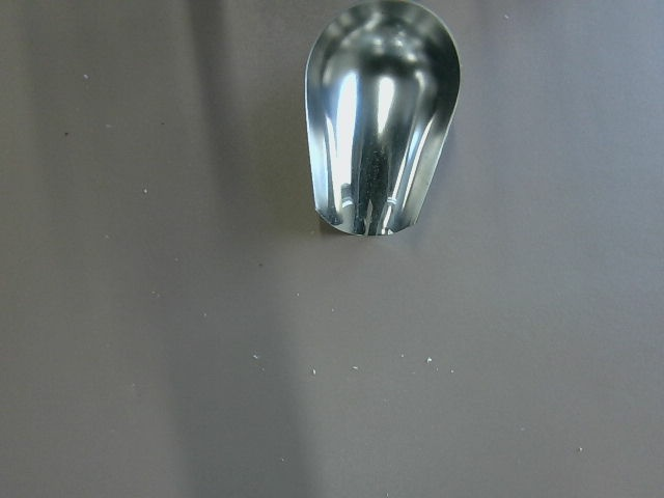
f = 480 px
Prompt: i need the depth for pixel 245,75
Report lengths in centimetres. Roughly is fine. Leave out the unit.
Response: 34

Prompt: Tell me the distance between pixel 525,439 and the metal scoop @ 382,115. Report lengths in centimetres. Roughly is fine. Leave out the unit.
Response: 24

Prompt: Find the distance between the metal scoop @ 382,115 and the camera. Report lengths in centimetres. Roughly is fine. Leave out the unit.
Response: 31

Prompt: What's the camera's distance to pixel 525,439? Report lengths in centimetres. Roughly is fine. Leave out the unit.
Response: 33

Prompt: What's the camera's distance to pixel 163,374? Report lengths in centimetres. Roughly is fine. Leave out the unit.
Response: 34

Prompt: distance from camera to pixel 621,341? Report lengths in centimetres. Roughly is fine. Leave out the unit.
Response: 33

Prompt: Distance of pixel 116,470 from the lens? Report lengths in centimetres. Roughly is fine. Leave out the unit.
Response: 34

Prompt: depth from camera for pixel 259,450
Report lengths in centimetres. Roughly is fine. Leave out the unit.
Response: 34

